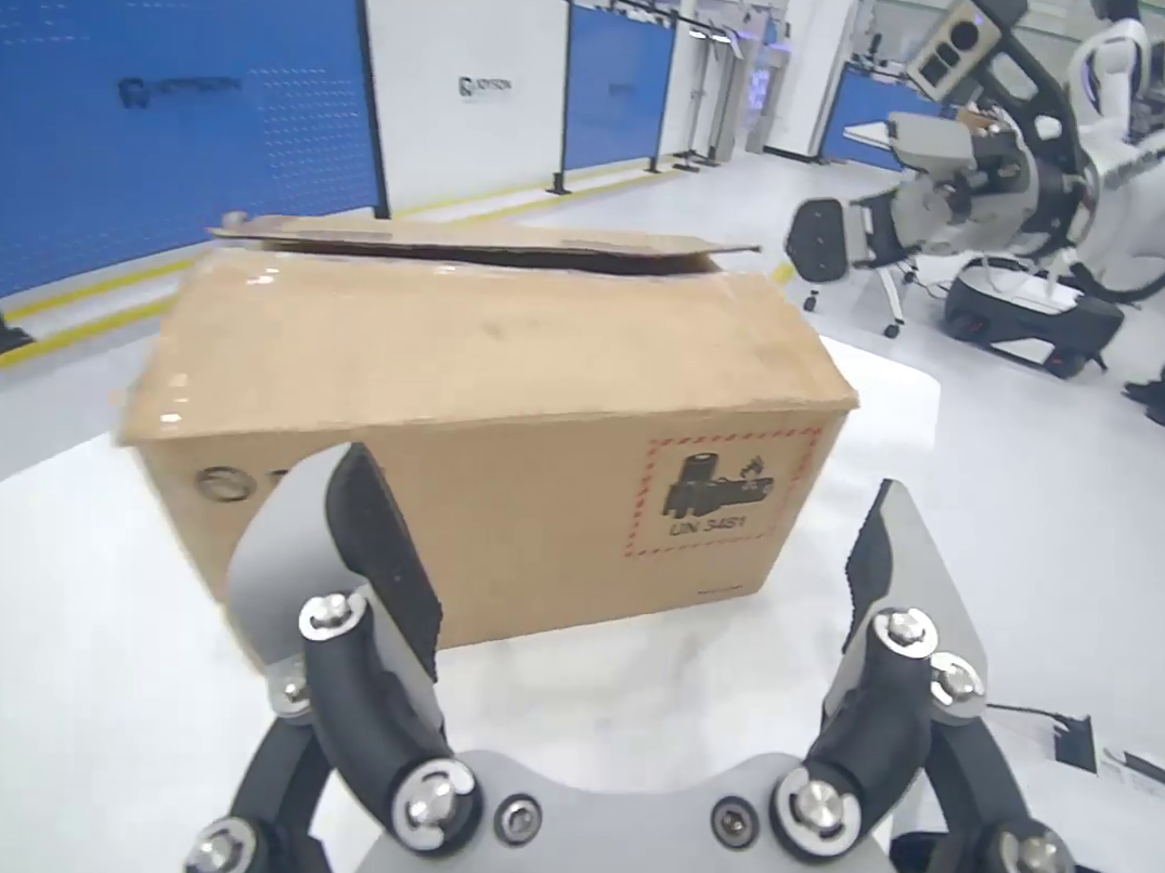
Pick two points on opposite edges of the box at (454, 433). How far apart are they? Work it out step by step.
True size ≈ 29.6 cm
Edge pixels: (127, 411), (823, 459)
Size in the image = √((823 − 127)² + (459 − 411)²) = 698 px
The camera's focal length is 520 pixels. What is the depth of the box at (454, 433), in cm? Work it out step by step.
Distance = focal length × true size ÷ size in the image = 520 × 29.6 ÷ 698 = 22.1 cm
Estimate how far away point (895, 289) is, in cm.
253.1
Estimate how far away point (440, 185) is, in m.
2.617
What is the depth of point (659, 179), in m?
4.155
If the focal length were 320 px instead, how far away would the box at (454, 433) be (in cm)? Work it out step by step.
Distance = focal length × true size ÷ size in the image = 320 × 29.6 ÷ 698 = 13.6 cm
